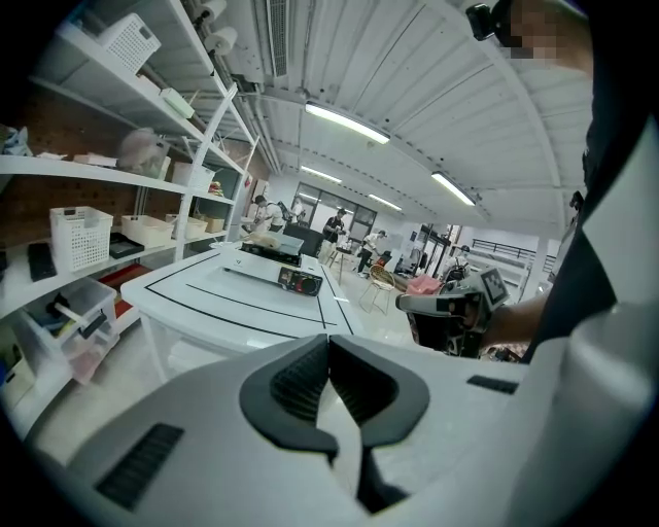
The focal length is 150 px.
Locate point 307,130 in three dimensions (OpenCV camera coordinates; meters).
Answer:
(-0.411, -2.593, 2.450)

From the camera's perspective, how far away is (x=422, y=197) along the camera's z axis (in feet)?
12.00

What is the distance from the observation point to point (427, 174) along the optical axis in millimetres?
2568

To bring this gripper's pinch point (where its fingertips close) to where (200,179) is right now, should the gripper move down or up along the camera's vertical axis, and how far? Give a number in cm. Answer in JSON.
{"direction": "up", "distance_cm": 75.8}

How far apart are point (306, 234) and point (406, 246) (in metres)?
3.84

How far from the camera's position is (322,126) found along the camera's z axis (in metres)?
2.23

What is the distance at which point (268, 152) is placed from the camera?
10.244ft

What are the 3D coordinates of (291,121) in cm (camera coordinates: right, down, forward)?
(-68.1, -264.3, 225.4)

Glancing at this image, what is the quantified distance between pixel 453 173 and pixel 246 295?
3502mm

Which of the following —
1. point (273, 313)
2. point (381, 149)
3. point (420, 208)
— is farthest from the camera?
point (420, 208)

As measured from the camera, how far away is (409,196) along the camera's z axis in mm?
3967

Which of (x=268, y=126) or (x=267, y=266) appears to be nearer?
(x=267, y=266)

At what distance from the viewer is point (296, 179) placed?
4260mm

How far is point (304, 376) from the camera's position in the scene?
0.08 m

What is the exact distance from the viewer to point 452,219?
385.1cm

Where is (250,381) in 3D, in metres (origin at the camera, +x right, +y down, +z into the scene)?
(-0.033, 0.049, 0.052)

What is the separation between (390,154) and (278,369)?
3425mm

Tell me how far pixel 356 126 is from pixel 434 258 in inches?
162.58

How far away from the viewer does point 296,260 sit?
1.654 feet

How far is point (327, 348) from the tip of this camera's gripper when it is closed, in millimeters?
14

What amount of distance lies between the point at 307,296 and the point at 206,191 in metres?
1.47

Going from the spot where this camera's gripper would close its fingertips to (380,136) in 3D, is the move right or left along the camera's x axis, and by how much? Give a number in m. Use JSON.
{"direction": "right", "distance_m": 0.656}

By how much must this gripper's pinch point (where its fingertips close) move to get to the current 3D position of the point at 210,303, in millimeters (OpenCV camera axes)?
(-264, 32, 175)

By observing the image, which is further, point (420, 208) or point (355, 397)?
point (420, 208)

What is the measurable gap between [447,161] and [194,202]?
3860mm

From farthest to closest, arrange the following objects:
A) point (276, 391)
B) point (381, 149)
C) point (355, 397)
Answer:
point (381, 149) > point (355, 397) > point (276, 391)

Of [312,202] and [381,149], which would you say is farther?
[312,202]
